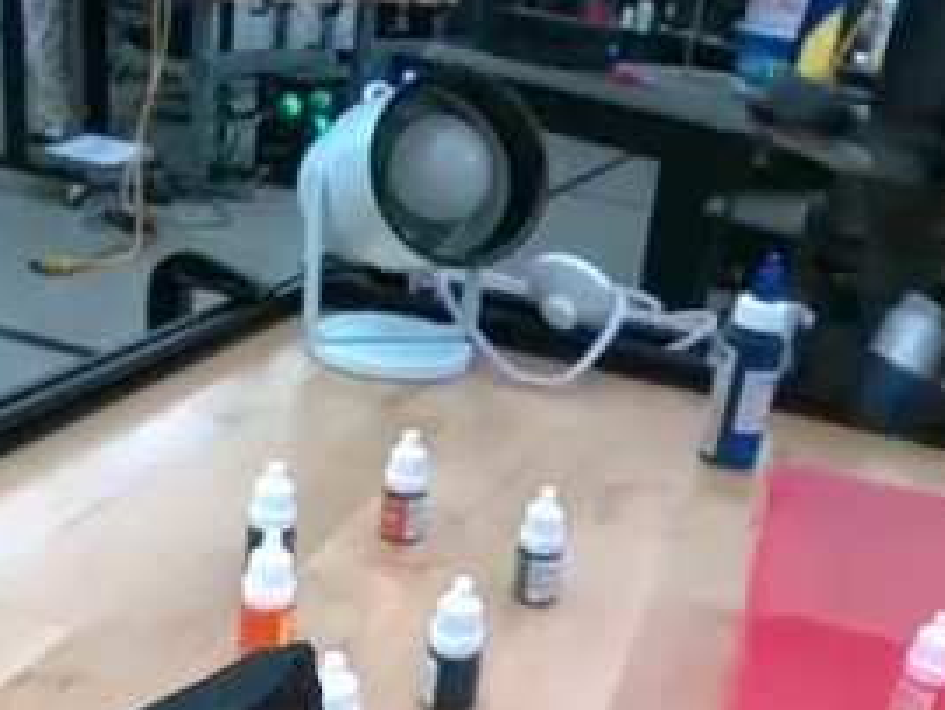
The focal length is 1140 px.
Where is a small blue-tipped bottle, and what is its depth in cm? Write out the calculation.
Position in the image: (750, 348)
Endpoints: (734, 468), (763, 263)
Span in pixels = sqrt((763 - 734)^2 + (468 - 263)^2) = 207 px
Physical span ≈ 11.1 cm
Depth = focal length * physical span / span in pixels = 1140 * 11.1 / 207 = 61.1 cm
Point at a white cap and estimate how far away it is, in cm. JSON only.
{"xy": [936, 645], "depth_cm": 41.0}
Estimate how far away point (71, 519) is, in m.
0.452
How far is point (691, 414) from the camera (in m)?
0.685
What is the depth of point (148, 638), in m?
0.391
